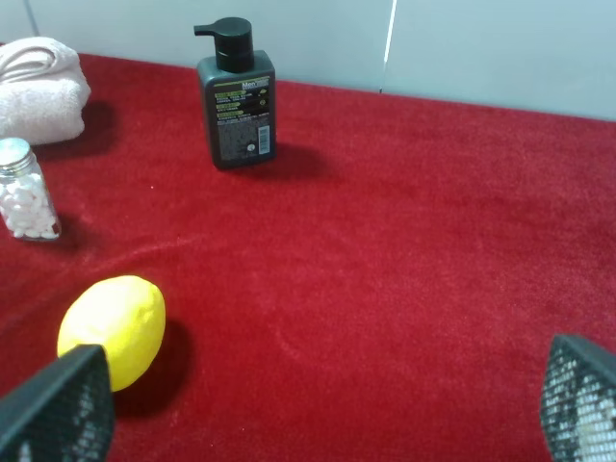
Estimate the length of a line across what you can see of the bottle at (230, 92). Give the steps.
Physical size ≈ 6.4 cm
Endpoints: (201, 96), (274, 87)
Size in pixels = √((274 - 201)² + (96 - 87)²) = 74 px
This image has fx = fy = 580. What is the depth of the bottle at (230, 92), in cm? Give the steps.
Depth = focal length · physical size / size in pixels = 580 · 6.4 / 74 = 50.2 cm
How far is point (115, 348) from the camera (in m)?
0.36
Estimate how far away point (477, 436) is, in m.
0.39
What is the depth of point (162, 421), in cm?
38.8
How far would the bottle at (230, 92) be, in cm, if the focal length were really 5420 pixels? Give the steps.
Depth = focal length · physical size / size in pixels = 5420 · 6.4 / 74 = 468.8 cm
